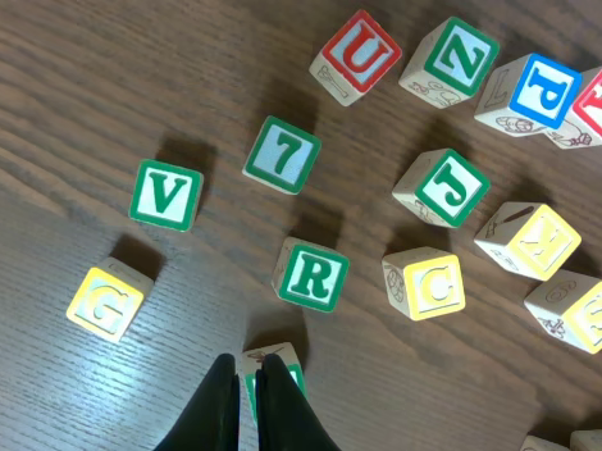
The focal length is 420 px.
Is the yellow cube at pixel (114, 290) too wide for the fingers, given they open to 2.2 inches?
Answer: no
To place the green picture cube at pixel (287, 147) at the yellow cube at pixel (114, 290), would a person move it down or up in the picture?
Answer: down
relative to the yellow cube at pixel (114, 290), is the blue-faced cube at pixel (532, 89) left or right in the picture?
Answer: right
